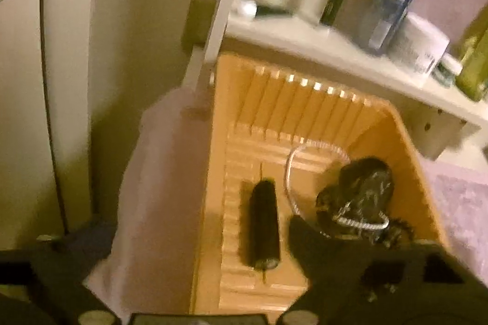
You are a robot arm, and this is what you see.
1. So how far away from us is the matte black cylindrical case in this picture? (in centimetres)
27.0 centimetres
2. What width must the gripper clear to close on the matte black cylindrical case? (in centimetres)
2.5 centimetres
